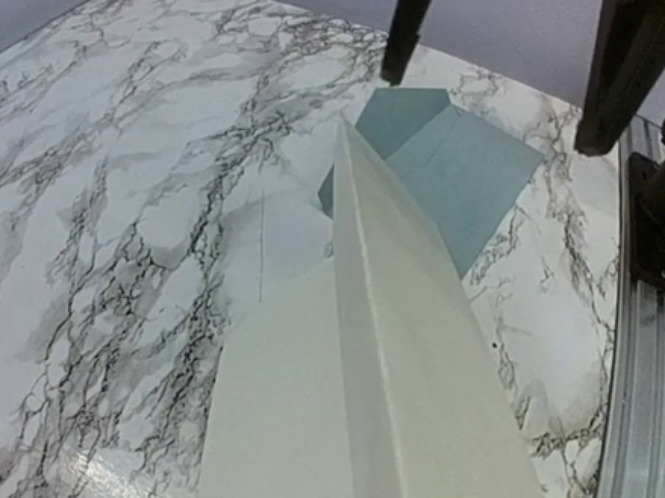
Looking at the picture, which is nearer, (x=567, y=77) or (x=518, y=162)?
(x=518, y=162)

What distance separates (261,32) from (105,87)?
0.197m

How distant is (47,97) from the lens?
1.471ft

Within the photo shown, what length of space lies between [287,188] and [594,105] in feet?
0.932

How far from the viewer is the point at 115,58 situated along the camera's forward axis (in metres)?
0.501

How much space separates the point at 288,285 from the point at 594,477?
9.34 inches

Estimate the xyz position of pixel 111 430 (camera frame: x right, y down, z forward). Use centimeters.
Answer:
(-12.7, 10.1, 26.0)

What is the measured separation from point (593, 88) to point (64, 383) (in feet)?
1.004

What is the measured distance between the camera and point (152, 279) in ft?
1.078

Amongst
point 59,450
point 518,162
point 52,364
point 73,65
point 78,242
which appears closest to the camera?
point 59,450

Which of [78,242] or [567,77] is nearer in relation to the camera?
[78,242]

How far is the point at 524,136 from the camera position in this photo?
491 mm

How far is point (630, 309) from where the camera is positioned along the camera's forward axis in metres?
0.364

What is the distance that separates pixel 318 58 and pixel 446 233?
26.8cm

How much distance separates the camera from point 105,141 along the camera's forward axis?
412mm

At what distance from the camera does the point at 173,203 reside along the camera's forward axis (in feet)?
1.228

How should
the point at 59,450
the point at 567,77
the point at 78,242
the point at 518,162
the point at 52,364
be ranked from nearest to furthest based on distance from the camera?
the point at 59,450, the point at 52,364, the point at 78,242, the point at 518,162, the point at 567,77

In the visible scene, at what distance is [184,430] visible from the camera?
26.7 centimetres

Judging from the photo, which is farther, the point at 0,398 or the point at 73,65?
the point at 73,65

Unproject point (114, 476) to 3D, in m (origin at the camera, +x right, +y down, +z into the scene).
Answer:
(-0.121, 0.122, 0.244)

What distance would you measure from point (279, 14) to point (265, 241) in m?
0.379

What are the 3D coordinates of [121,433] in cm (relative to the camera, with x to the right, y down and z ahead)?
(-12.0, 10.3, 26.0)

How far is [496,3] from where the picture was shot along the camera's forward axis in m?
0.558
